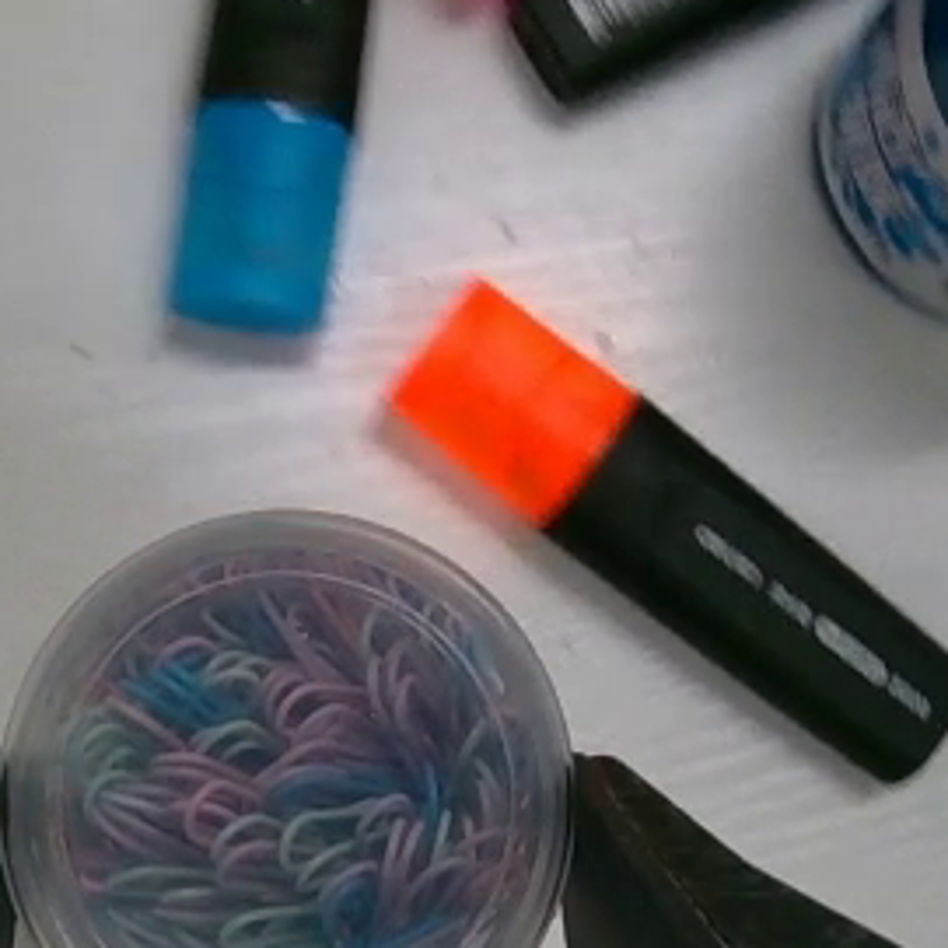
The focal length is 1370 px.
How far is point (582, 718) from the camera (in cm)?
22.4
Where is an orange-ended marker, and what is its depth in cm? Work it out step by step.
Location: (687, 529)
Edge pixels: (639, 602), (733, 472)
Size in pixels = sqrt((733 - 639)**2 + (602 - 472)**2) = 160 px
Actual size ~ 2.5 cm
Depth = focal length * actual size / size in pixels = 1370 * 2.5 / 160 = 21.4 cm
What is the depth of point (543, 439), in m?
0.211
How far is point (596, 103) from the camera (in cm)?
23.3
